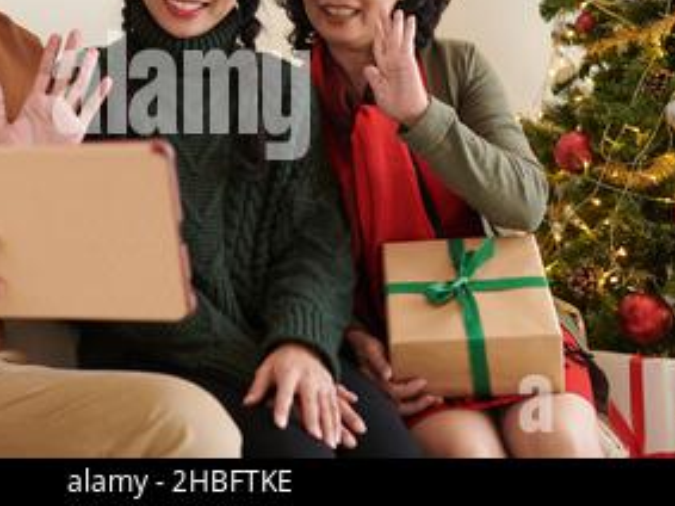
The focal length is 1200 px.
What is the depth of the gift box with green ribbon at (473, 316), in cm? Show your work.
Opposite edges: (384, 316), (558, 316)
Actual size ≈ 24.2 cm
Size in the image = 558 − 384 = 174 px
Depth = focal length × actual size ÷ size in the image = 1200 × 24.2 ÷ 174 = 166.9 cm
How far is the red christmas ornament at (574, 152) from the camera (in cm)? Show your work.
Opposite edges: (572, 130), (573, 173)
Actual size ≈ 9.4 cm
Size in the image = √((573 − 572)² + (173 − 130)²) = 43 px
Depth = focal length × actual size ÷ size in the image = 1200 × 9.4 ÷ 43 = 262.3 cm
